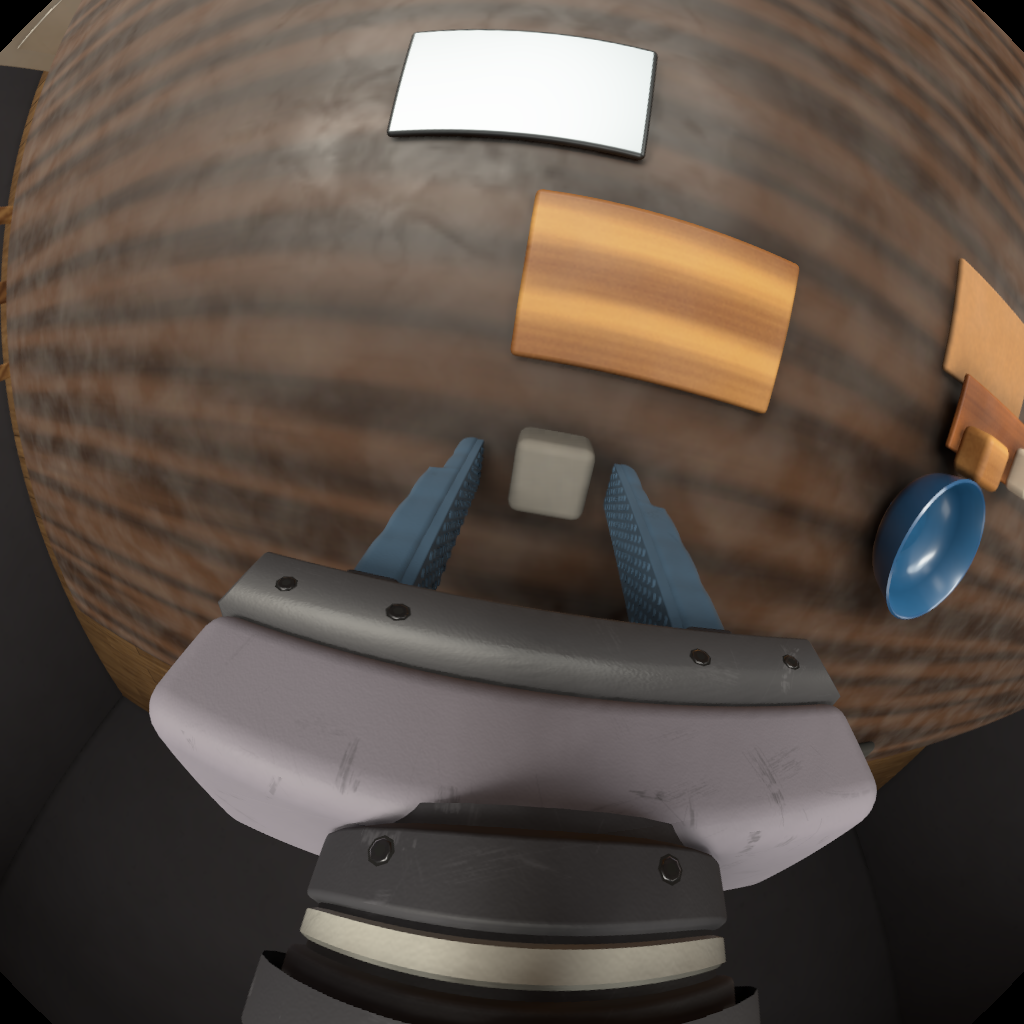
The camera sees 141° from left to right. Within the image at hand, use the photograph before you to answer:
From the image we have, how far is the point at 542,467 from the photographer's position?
0.578 feet

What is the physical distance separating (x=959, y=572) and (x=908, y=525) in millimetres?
96

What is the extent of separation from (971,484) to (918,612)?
9.3cm

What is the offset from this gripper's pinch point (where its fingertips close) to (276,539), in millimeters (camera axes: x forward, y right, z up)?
(36, -172, -38)

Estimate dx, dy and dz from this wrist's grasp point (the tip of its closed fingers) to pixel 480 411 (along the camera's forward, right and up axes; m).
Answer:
(-0.011, -0.032, 0.029)

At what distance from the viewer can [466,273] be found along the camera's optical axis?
0.166 meters

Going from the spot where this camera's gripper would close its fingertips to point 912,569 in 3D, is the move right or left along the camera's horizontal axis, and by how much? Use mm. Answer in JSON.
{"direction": "right", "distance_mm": 266}

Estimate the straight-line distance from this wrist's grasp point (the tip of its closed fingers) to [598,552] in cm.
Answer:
5.5

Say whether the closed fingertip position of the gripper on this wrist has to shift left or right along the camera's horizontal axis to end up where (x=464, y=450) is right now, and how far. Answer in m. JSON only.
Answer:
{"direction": "left", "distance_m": 0.038}

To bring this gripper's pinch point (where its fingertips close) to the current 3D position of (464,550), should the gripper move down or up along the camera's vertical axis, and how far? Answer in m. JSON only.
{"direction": "down", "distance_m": 0.041}

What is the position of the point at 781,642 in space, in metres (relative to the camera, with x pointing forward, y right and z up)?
(0.077, 0.061, -0.030)

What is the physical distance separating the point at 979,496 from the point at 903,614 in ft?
0.303

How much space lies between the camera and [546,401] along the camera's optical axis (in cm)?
19.1

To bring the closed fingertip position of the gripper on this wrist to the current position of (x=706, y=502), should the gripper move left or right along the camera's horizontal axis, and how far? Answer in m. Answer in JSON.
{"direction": "right", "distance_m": 0.087}

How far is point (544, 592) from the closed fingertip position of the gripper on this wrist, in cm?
7.5

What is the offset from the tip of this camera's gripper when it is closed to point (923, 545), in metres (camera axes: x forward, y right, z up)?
(-0.018, 0.274, -0.043)

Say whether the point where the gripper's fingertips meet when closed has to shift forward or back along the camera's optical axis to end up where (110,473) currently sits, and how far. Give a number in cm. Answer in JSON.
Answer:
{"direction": "forward", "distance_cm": 2.9}

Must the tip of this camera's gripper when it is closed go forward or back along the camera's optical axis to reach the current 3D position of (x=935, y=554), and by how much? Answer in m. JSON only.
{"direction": "back", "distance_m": 0.024}

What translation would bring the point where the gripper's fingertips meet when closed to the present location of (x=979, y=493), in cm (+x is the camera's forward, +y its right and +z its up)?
(-7.3, 26.5, -0.8)

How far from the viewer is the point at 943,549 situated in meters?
0.177
